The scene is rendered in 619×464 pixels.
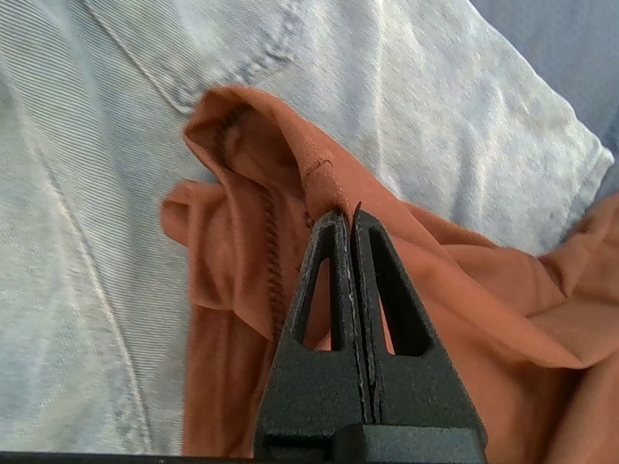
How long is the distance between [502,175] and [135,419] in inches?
10.47

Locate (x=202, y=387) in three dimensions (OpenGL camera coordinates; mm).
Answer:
(-50, -73, -195)

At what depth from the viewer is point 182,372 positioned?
20.0 cm

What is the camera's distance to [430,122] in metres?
0.272

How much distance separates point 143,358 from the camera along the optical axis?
19.4 centimetres

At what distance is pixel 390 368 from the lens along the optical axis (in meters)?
0.080

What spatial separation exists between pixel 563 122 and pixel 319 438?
0.325 metres

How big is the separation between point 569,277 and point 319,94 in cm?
19.7

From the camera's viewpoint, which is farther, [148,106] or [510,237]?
[510,237]

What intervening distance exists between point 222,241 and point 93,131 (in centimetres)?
7.3

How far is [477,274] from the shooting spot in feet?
0.814

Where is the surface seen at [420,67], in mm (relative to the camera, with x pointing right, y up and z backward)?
(71, 106, -269)

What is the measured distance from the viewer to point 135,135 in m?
0.199

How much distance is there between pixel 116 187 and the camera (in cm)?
18.5

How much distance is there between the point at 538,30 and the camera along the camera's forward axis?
1.011 ft

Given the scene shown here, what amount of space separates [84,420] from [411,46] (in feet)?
0.898

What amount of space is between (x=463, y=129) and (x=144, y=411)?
0.251 meters

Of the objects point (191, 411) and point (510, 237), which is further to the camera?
point (510, 237)

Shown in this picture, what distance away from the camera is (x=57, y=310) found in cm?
18.0

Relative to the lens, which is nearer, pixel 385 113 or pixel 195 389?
pixel 195 389

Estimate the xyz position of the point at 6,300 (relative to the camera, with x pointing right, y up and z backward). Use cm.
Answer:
(-12.9, -2.9, -17.7)
